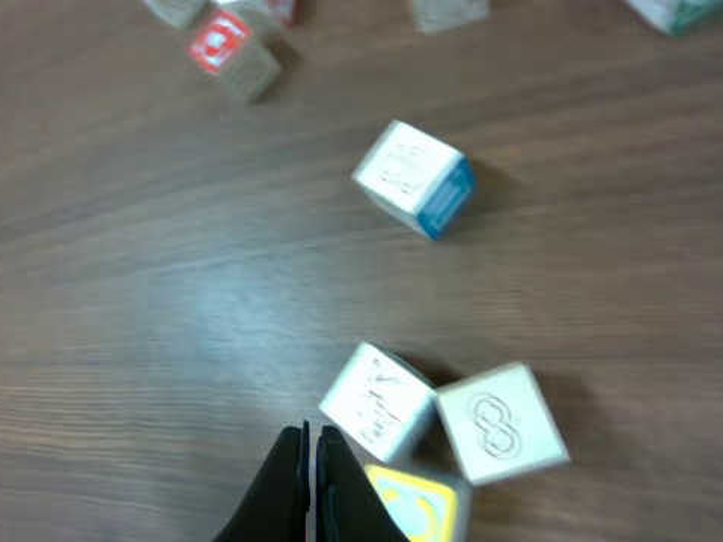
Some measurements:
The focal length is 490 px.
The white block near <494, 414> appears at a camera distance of 15.1 centimeters.
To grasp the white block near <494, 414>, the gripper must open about 3.0 centimeters.
